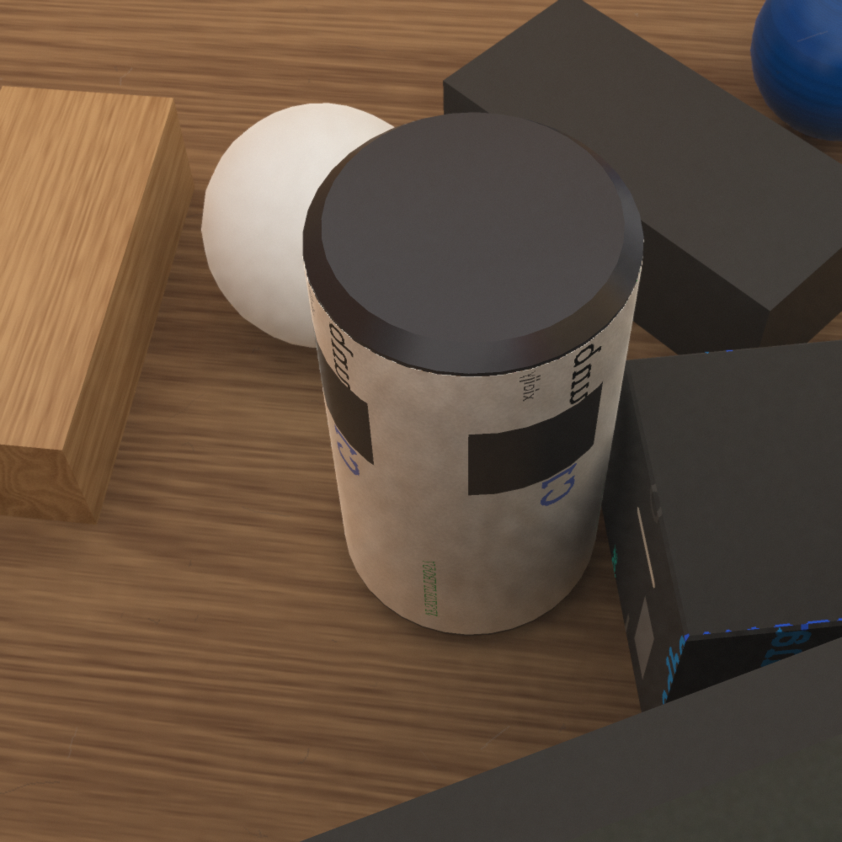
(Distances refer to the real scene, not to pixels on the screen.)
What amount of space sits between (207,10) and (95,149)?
0.366 feet

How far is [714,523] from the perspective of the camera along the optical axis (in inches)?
11.31

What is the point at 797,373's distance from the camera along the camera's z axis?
308mm

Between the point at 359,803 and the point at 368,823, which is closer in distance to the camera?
the point at 368,823

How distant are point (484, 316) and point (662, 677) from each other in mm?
102

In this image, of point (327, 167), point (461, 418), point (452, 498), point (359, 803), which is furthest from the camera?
point (327, 167)

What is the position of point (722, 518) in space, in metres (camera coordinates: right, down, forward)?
(0.064, 0.020, 0.288)

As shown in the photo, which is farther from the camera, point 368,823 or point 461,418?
point 461,418

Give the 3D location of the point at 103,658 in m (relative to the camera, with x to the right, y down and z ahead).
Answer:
(-0.080, 0.060, 0.346)

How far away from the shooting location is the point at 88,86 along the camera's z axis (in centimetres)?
45.9

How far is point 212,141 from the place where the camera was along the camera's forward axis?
444mm

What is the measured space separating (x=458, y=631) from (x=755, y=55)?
0.669 ft

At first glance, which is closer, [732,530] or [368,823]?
[368,823]

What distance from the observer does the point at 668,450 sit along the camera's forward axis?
0.297 meters

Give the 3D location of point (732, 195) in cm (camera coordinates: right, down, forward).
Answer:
(8.4, -6.1, 36.9)

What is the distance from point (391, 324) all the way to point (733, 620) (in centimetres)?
9.3

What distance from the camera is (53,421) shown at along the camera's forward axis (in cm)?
34.0

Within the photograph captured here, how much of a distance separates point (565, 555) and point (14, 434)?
13.8cm

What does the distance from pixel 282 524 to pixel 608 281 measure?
0.144m

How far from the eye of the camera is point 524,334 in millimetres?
246

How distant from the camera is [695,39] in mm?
464

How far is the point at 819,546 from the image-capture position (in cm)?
28.4

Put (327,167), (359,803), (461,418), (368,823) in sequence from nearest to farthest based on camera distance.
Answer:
1. (368,823)
2. (461,418)
3. (359,803)
4. (327,167)
